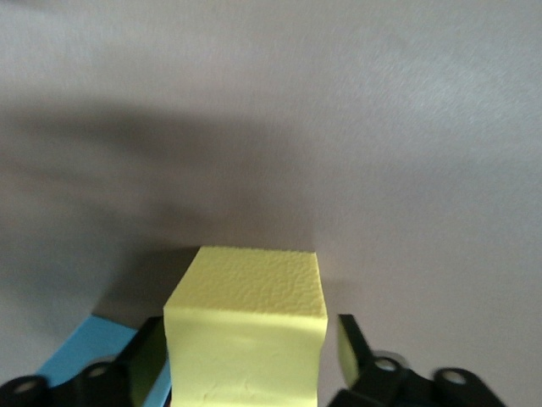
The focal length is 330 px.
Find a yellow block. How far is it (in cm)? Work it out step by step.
Pixel: (246, 315)
Edges: (165, 326), (326, 326)
Apparent span = 326 - 165 = 161 px
Actual span ≈ 5.8 cm
Distance from the camera = focal length · actual span / apparent span = 330 · 5.8 / 161 = 11.9 cm
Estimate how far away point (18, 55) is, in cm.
15.3
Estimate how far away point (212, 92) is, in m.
0.154
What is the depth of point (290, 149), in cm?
15.9
